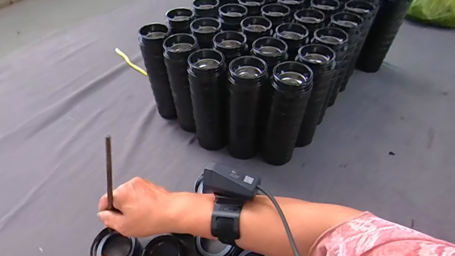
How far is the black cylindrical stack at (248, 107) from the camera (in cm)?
48.6
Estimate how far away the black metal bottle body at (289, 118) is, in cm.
47.5
